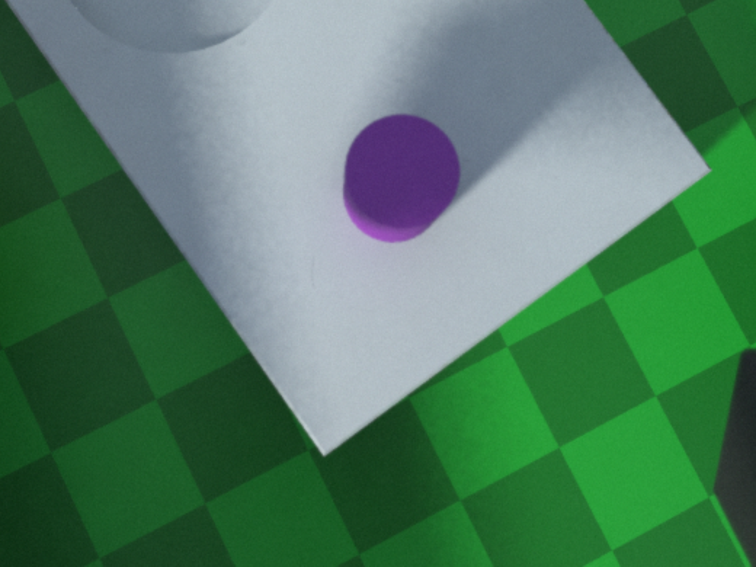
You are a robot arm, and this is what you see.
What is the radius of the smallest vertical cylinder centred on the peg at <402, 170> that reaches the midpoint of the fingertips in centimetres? Roughly 3.1 cm
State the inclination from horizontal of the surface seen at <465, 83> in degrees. Roughly 0 degrees
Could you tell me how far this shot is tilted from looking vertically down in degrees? Roughly 4 degrees
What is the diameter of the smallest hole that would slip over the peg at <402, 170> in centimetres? Roughly 1.5 cm
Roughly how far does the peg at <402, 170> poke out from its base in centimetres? Roughly 1.9 cm
